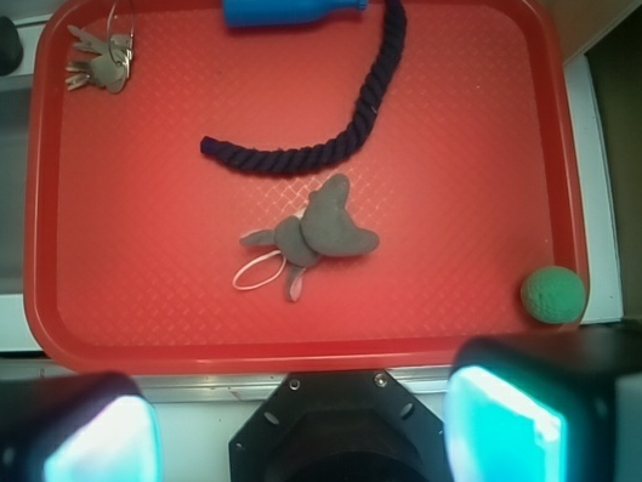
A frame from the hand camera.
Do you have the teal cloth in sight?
nope
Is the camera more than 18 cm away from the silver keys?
yep
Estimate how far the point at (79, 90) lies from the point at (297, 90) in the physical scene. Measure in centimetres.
The vector from the point at (297, 90) to the point at (79, 90) has a length of 16.8 cm.
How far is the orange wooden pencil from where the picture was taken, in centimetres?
I can't answer that: there isn't an orange wooden pencil in the photo.
